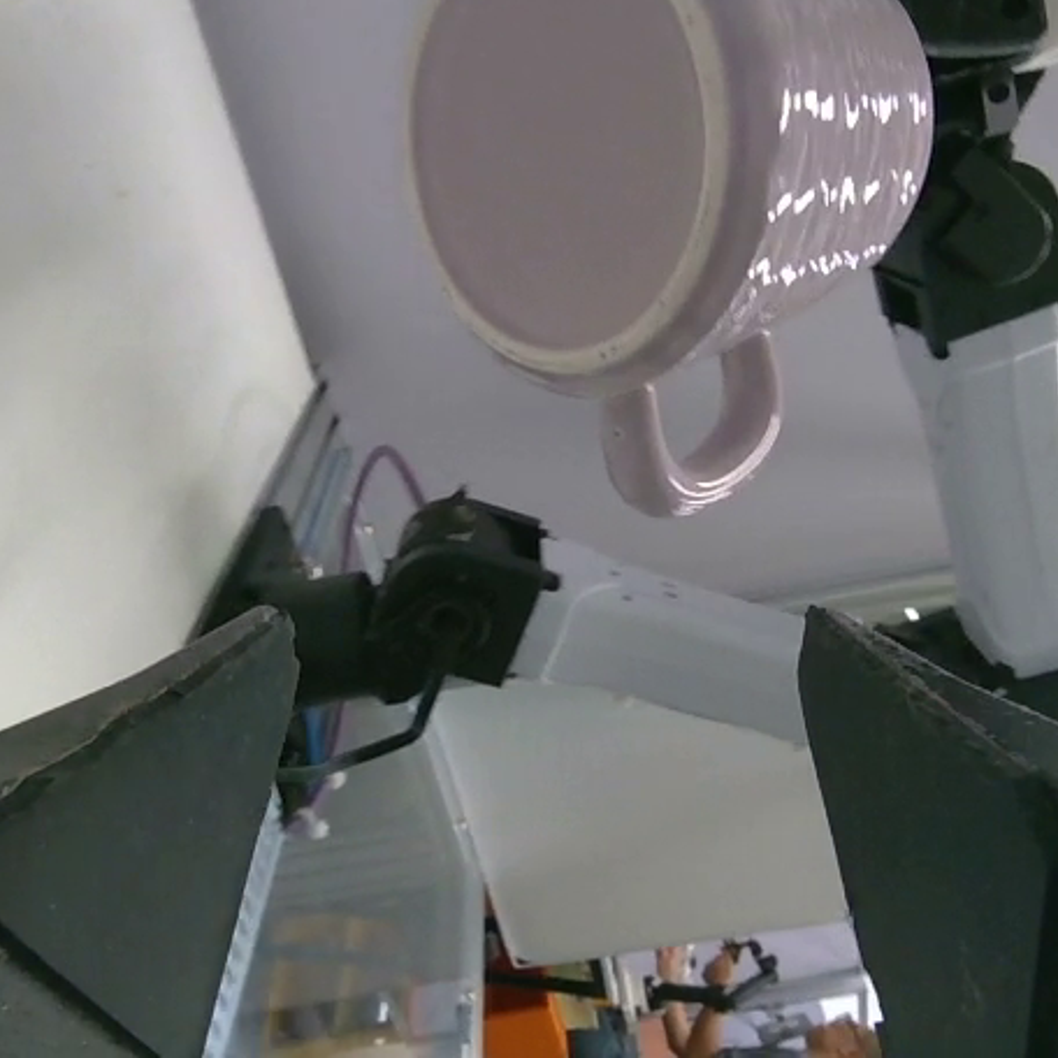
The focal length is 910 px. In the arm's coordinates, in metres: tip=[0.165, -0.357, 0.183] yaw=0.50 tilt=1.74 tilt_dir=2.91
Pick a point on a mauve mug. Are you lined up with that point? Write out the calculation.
Mauve mug: at (669, 140)
Going straight down, the gripper lands: left of the image
Error right in the image ≈ -0.077 m (measured in the arm's xy plane; from this camera angle, the point appears right of the landing spot)
Error up in the image ≈ 0.016 m
Image right, in the arm's axes = (cos(yaw), sin(yaw)) = (cos(0.50), sin(0.50)) = (0.878, 0.479)
Image up, in the arm's axes = (-sin(yaw), cos(yaw)) = (-0.479, 0.878)
Move = error right × image right + error up × image up = -0.077 × (0.878, 0.479) + 0.016 × (-0.479, 0.878) = (-0.075, -0.023) m
Target = tip + move = (0.165, -0.357) + (-0.075, -0.023) = (0.090, -0.380) m
Distance to move = √((-0.075)² + (-0.023)²) = 0.078 m
Lined up (within 0.02 m)? 0.078 ≥ 0.02, so no
